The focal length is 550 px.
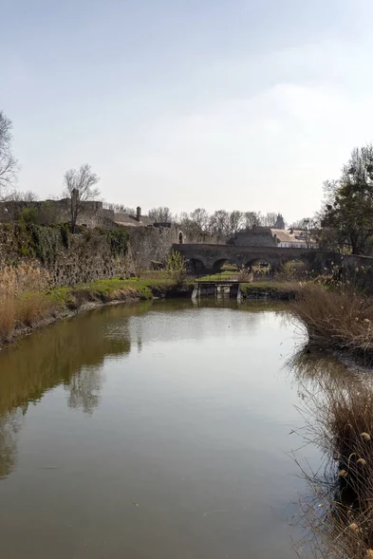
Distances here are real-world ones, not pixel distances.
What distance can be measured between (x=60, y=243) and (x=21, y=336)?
35.9 feet

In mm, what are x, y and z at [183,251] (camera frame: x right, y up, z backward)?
(-252, 2422, -48412)

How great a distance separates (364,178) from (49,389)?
25072 millimetres

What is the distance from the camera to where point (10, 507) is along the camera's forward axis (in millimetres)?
6456

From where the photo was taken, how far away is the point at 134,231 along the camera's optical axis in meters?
40.5

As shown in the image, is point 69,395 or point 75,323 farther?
point 75,323

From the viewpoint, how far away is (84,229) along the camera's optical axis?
31924mm

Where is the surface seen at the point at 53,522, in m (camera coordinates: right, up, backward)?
(-1.48, -2.71, -6.12)

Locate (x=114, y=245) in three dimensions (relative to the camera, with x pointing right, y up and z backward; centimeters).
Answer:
(-456, 216, -3478)

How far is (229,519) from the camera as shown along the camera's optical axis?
6169 millimetres

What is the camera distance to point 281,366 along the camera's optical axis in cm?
1365

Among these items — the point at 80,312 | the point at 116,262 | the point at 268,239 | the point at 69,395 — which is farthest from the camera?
the point at 268,239

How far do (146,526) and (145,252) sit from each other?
36.4 metres

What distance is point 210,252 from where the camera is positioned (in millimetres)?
47195

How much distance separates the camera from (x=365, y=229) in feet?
110

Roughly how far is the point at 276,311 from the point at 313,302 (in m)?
11.4

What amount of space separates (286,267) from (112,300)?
48.2 feet

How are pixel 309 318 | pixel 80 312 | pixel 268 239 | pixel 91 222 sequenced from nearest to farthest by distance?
1. pixel 309 318
2. pixel 80 312
3. pixel 91 222
4. pixel 268 239

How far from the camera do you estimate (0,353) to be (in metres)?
14.5

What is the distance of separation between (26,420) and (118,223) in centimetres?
4003

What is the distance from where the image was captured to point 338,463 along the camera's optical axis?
7.17m

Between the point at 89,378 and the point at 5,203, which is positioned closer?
the point at 89,378
